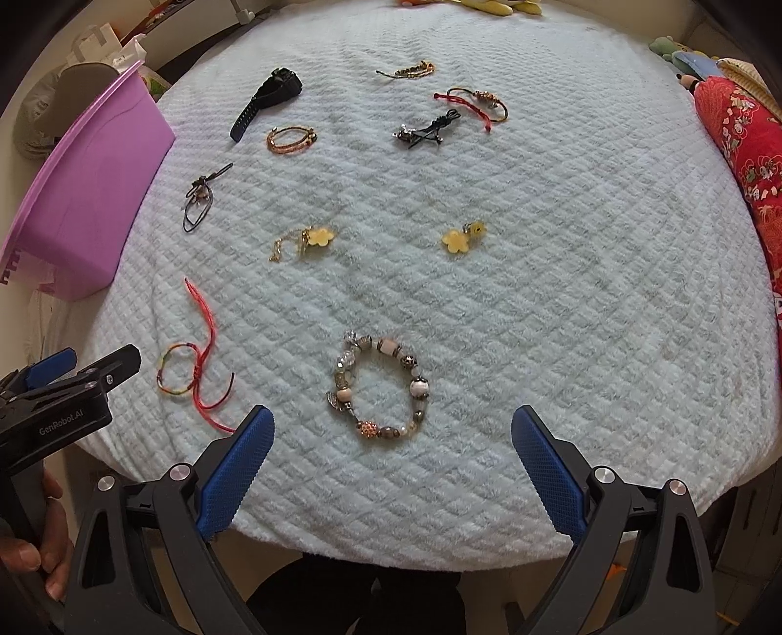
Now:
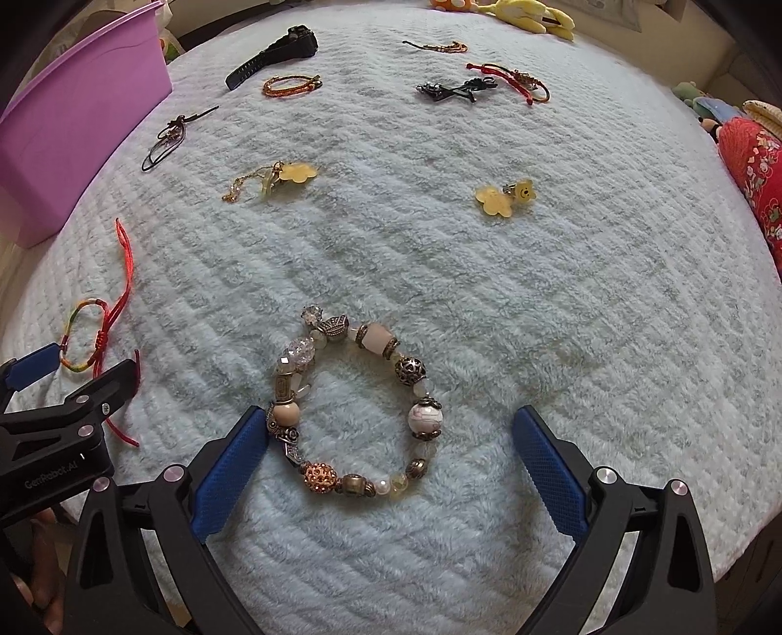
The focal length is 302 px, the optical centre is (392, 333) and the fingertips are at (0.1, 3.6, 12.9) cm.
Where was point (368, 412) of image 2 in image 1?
[389, 387]
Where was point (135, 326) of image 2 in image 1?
[222, 355]
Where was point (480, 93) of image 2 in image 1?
[446, 128]
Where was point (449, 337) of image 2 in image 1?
[429, 340]
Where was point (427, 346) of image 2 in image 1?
[417, 347]
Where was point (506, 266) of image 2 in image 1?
[463, 289]
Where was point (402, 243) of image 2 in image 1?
[397, 285]
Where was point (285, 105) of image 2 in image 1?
[291, 163]
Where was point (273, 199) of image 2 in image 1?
[308, 258]
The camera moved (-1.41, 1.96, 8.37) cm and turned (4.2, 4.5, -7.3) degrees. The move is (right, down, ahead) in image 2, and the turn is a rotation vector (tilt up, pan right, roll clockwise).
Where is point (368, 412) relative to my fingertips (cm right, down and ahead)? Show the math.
In image 1: (389, 387)
Lens distortion: too large to triangulate
Estimated depth: about 10.2 cm
Right of the camera = (x - centre x) * depth / focal length = (368 - 392) * 10.2 / 302 = -0.8 cm
Down from the camera = (y - centre y) * depth / focal length = (412 - 333) * 10.2 / 302 = 2.7 cm
From the fingertips = (right, down, depth) - fingertips = (-0.8, 2.7, 10.2) - (0.1, 3.6, 12.9) = (-0.9, -0.9, -2.7) cm
Between the fingers? maybe
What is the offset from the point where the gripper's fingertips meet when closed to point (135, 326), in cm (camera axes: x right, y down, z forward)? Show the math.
In image 1: (222, 355)
Lens distortion: too large to triangulate
Estimated depth: about 11.3 cm
Right of the camera: about -13.3 cm
Down from the camera: about -0.4 cm
From the fingertips = (right, down, depth) - fingertips = (-13.3, -0.4, 11.3) - (0.1, 3.6, 12.9) = (-13.4, -4.0, -1.6) cm
Between the fingers? no
